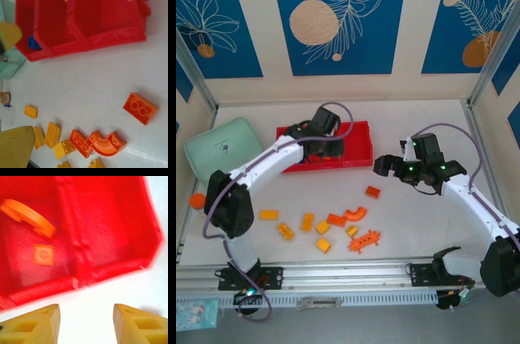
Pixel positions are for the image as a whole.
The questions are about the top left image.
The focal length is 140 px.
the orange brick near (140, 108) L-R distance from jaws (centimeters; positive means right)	6.1
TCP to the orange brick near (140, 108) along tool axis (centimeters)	11.0
